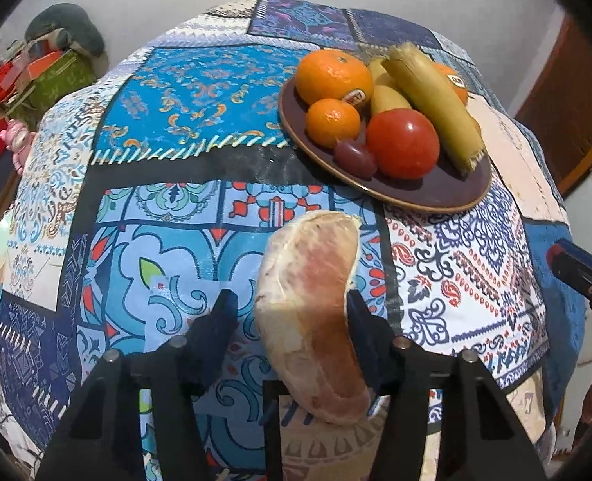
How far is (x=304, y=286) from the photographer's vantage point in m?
0.097

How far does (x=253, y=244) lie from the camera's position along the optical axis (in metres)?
0.127

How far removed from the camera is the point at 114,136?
146mm

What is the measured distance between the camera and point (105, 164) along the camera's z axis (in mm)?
144

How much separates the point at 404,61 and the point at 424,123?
0.202 ft

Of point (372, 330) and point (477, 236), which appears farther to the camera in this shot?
point (477, 236)

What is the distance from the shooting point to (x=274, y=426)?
0.085 metres

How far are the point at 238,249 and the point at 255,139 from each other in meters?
0.082

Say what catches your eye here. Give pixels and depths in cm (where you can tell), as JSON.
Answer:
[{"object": "brown plate", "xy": [447, 194], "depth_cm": 14.5}, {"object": "patchwork cloth", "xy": [181, 100], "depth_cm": 17.3}, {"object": "green basket", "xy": [52, 76]}, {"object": "peeled pink pomelo wedge", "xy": [314, 315], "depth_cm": 9.4}, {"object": "red grape", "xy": [355, 159], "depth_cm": 13.5}, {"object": "red tomato", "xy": [402, 143], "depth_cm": 12.2}]

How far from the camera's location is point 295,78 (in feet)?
0.527

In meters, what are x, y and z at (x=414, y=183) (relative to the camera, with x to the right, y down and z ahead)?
(0.084, -0.040, 0.151)

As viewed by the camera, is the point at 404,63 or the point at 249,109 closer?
the point at 404,63

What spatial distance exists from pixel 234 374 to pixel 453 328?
121 millimetres

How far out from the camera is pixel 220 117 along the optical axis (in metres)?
0.166

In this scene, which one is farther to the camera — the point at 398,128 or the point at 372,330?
the point at 398,128

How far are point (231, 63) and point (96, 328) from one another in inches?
11.36

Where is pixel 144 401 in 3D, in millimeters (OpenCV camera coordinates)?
(-75, 82, 82)

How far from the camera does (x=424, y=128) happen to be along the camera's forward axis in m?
0.120
